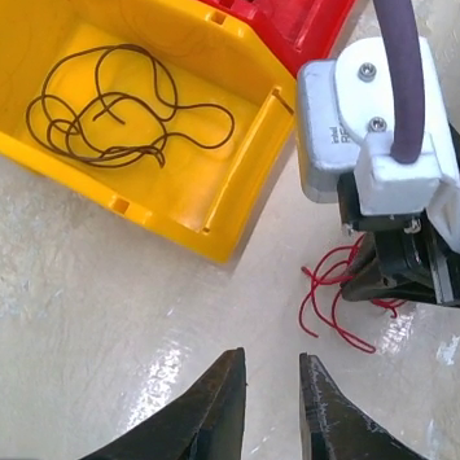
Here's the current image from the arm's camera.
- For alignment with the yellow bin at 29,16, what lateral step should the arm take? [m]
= left 0.148
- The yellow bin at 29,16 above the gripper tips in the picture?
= yes
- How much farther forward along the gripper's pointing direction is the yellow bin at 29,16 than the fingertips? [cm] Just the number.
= 23.1
